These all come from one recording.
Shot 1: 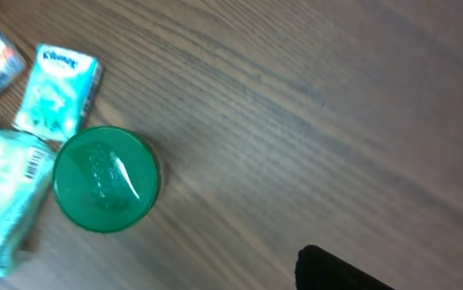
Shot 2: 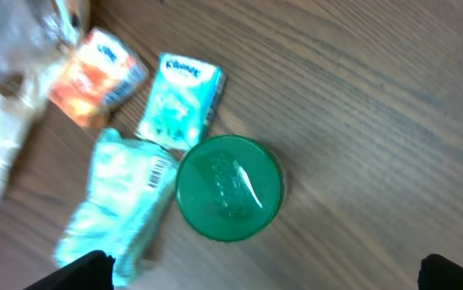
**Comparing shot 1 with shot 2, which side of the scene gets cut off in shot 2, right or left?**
right

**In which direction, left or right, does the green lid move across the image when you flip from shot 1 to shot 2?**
right

